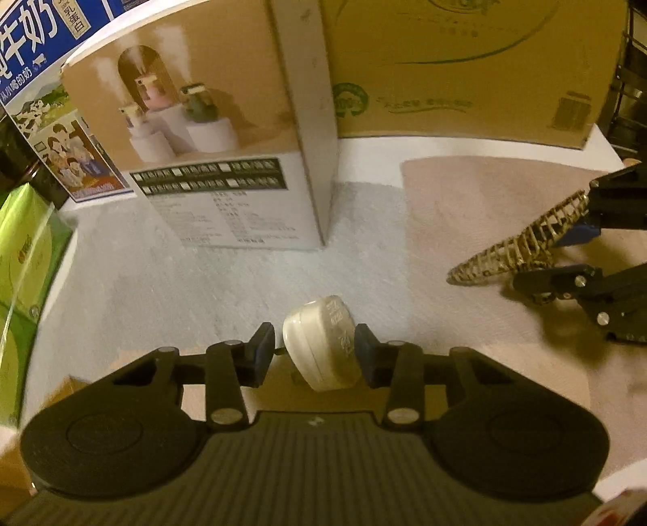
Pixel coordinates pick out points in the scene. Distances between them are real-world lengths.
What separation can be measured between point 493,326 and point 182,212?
0.758ft

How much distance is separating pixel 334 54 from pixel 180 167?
161 millimetres

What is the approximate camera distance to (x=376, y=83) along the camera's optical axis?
236mm

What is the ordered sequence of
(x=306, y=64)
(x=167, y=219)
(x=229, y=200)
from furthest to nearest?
(x=167, y=219), (x=229, y=200), (x=306, y=64)

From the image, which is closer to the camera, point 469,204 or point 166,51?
point 166,51

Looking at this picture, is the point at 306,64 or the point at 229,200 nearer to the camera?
the point at 306,64

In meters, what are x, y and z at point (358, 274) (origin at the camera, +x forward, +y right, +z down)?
(0.210, 0.030, 0.014)

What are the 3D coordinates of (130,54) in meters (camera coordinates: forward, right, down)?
(0.096, -0.085, -0.093)

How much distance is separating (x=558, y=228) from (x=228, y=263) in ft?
0.753

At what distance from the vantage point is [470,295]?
18.8 cm

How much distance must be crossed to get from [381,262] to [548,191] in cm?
19.3

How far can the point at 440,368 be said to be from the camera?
0.284 ft

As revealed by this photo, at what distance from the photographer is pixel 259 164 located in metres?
0.156

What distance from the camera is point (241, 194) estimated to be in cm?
17.9

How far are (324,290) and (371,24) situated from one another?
213 mm

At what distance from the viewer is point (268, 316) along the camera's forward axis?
20.2cm

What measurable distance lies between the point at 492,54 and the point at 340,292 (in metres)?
0.246

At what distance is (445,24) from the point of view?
17.4cm

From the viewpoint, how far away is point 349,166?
268 millimetres

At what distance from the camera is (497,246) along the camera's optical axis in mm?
164

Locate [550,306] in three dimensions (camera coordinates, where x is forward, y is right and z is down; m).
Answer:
(0.171, 0.174, 0.038)

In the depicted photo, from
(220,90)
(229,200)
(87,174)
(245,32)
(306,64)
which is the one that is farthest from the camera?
(87,174)

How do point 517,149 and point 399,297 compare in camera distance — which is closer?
point 399,297
